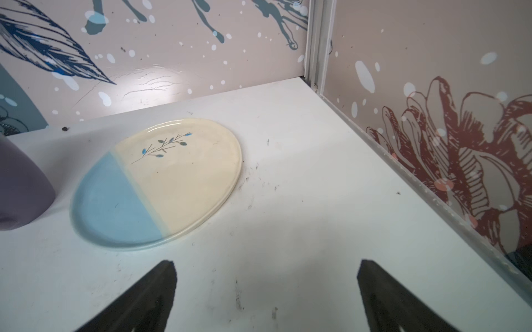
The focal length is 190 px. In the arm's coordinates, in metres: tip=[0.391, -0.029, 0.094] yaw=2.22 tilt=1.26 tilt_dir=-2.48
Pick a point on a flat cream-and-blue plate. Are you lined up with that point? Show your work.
Flat cream-and-blue plate: at (161, 183)
Spot straight below the gripper: (270, 308)
Gap right in the image ≈ -0.139 m
Gap up in the image ≈ 0.121 m
Image right, in the arm's axes = (cos(yaw), sin(yaw)) = (cos(2.22), sin(2.22)) = (-0.605, 0.797)
Image up, in the arm's axes = (-sin(yaw), cos(yaw)) = (-0.797, -0.605)
Move = gap right × image right + gap up × image up = -0.139 × (-0.605, 0.797) + 0.121 × (-0.797, -0.605) = (-0.012, -0.184) m
New position = tip + move = (0.391, -0.029) + (-0.012, -0.184) = (0.379, -0.213) m
Distance to move = √((-0.012)² + (-0.184)²) = 0.184 m
Lined up (within 0.02 m)? 0.184 ≥ 0.02, so no
